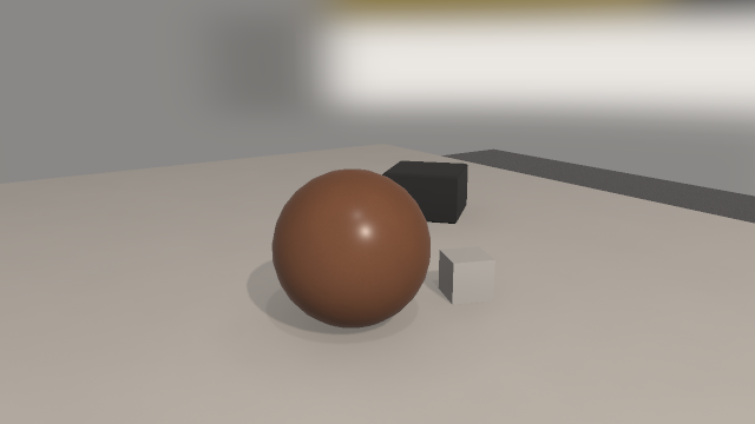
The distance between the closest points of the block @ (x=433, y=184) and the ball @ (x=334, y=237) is 12.6 cm.
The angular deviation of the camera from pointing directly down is 75°.
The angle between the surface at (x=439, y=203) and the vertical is 0°.
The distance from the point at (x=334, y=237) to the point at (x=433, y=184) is 19.0 cm.
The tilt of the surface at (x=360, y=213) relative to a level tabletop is 50°.
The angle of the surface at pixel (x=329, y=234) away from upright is 27°.
